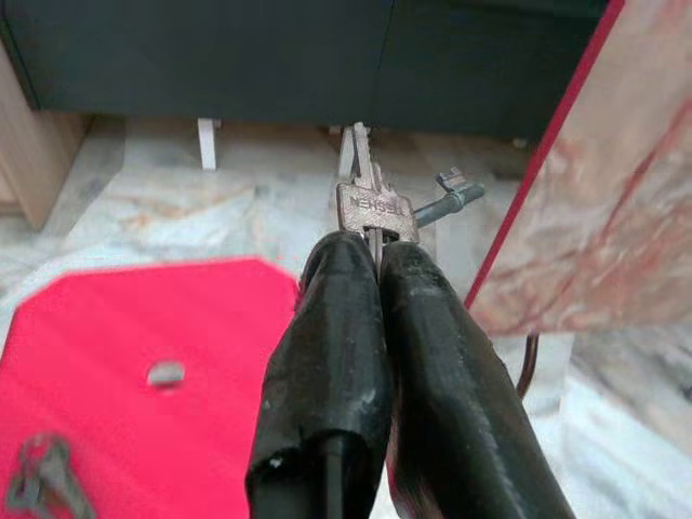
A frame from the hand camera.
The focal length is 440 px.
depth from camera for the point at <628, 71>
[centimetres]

approximately 42.0 cm

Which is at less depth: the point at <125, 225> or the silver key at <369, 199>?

the silver key at <369, 199>

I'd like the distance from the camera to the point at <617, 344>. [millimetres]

approximately 1044 mm

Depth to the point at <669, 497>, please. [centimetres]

approximately 82.5 cm

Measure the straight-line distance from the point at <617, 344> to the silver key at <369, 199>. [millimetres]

approximately 1150 mm

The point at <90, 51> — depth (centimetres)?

approximately 89.1 cm

